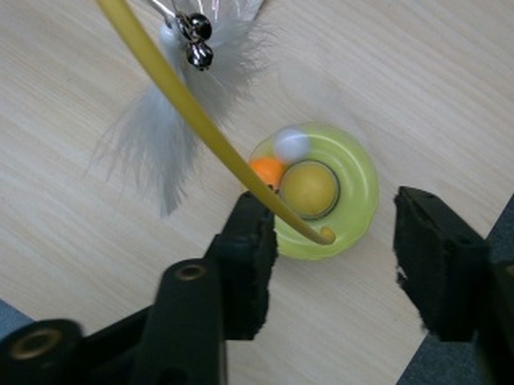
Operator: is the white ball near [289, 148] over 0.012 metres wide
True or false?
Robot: true
